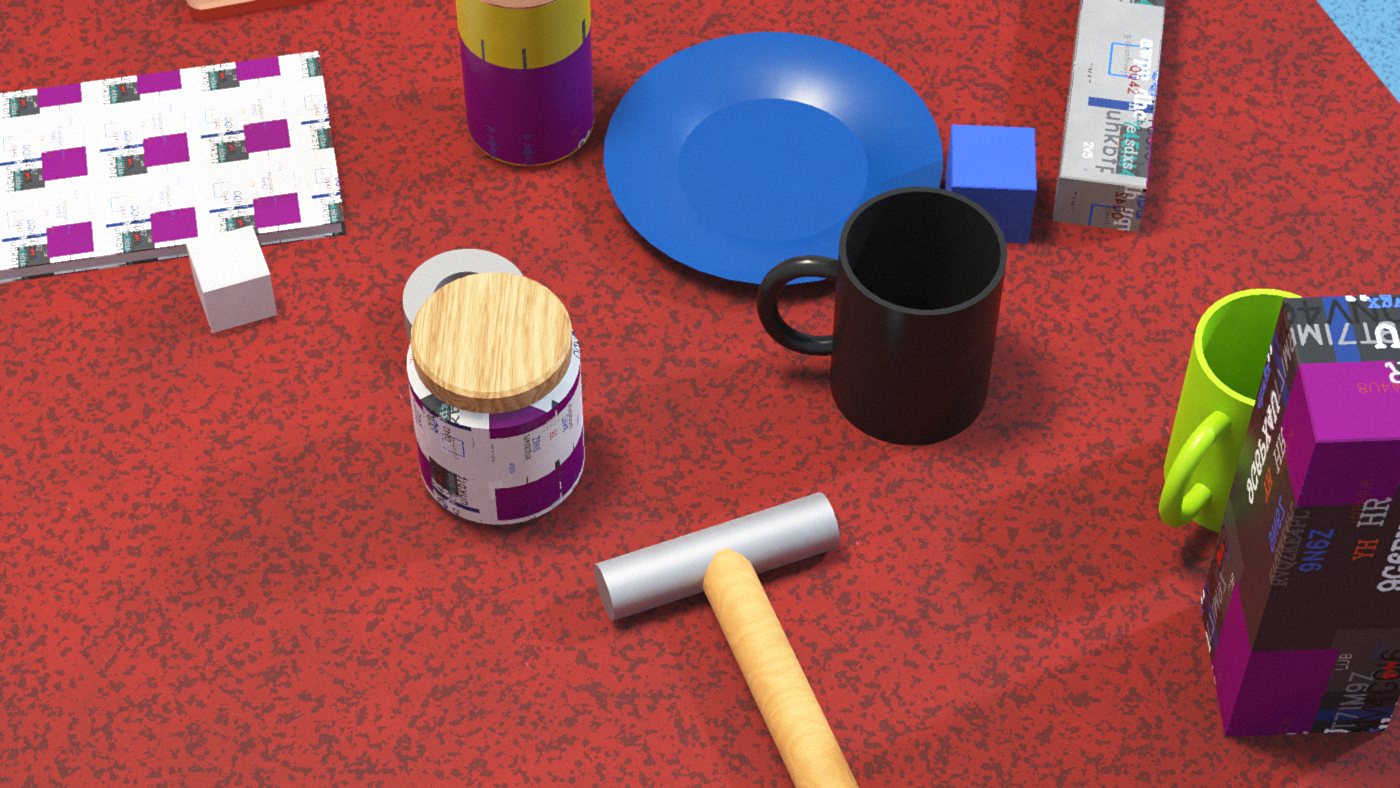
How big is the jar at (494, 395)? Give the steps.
Actual size ≈ 11.7 cm
Endpoints: (488, 273), (502, 523)
Size in pixels = √((502 − 488)² + (523 − 273)²) = 250 px
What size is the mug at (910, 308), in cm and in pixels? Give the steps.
Actual size ≈ 11.4 cm
Endpoints: (830, 384), (999, 227)
Size in pixels = √((999 − 830)² + (384 − 227)²) = 231 px
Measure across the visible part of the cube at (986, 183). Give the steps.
Actual size ≈ 4.4 cm
Endpoints: (945, 182), (1035, 186)
Size in pixels = √((1035 − 945)² + (186 − 182)²) = 90 px
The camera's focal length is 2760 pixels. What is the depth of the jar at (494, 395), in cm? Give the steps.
Depth = focal length × actual size ÷ size in pixels = 2760 × 11.7 ÷ 250 = 129.2 cm
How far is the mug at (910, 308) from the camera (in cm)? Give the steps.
Depth = focal length × actual size ÷ size in pixels = 2760 × 11.4 ÷ 231 = 136.2 cm
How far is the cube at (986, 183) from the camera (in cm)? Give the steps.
Depth = focal length × actual size ÷ size in pixels = 2760 × 4.4 ÷ 90 = 134.9 cm
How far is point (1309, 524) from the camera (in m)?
1.086
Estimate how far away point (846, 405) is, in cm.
131.4
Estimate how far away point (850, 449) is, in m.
1.311
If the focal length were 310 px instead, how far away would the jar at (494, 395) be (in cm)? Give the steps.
Depth = focal length × actual size ÷ size in pixels = 310 × 11.7 ÷ 250 = 14.5 cm
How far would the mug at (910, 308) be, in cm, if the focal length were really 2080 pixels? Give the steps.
Depth = focal length × actual size ÷ size in pixels = 2080 × 11.4 ÷ 231 = 102.6 cm
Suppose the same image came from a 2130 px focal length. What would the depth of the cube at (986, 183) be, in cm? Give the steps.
Depth = focal length × actual size ÷ size in pixels = 2130 × 4.4 ÷ 90 = 104.1 cm
